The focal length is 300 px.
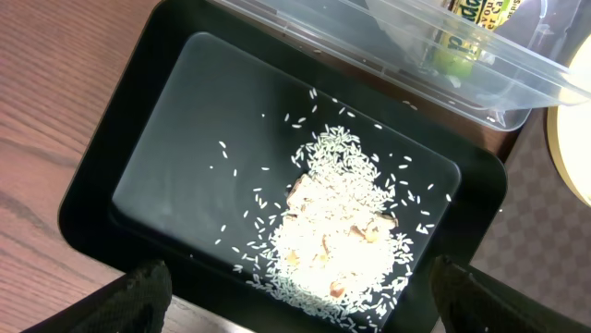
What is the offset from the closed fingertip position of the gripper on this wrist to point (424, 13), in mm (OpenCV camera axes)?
(59, -105, 42)

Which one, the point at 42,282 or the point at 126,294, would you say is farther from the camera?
the point at 42,282

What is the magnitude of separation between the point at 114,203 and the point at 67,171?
0.044m

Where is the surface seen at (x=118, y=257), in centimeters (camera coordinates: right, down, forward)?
(-12.9, 6.5, 21.4)

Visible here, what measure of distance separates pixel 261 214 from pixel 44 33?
8.50 inches

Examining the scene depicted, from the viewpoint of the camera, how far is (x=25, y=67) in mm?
228

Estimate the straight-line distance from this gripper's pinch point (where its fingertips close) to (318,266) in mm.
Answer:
157

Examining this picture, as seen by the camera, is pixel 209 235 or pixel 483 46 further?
pixel 209 235

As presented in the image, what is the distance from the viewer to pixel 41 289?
0.782 feet

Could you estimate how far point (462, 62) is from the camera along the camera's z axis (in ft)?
0.621

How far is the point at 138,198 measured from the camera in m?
0.235

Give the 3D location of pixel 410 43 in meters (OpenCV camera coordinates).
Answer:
(0.076, -0.083, 0.201)

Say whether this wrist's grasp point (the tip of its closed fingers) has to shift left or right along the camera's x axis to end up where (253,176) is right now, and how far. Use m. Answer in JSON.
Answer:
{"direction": "left", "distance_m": 0.034}

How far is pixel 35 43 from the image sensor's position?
0.227m

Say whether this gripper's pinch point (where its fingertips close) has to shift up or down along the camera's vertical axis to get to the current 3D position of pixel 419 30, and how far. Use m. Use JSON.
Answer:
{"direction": "up", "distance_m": 0.110}

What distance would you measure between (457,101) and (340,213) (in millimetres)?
130

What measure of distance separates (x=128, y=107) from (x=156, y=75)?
3.1 cm

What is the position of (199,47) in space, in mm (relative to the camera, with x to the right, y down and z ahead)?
(-75, -91, 229)

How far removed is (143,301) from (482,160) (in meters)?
0.229

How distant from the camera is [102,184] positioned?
0.221 meters

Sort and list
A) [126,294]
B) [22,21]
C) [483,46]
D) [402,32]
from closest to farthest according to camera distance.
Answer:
[126,294] < [483,46] < [402,32] < [22,21]

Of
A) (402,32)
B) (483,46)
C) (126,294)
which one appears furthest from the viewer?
(402,32)

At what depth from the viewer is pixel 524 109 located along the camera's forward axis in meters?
0.237

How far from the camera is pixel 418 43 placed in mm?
195

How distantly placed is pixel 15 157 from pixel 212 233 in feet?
0.538

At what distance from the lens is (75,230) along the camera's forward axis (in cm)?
20.2
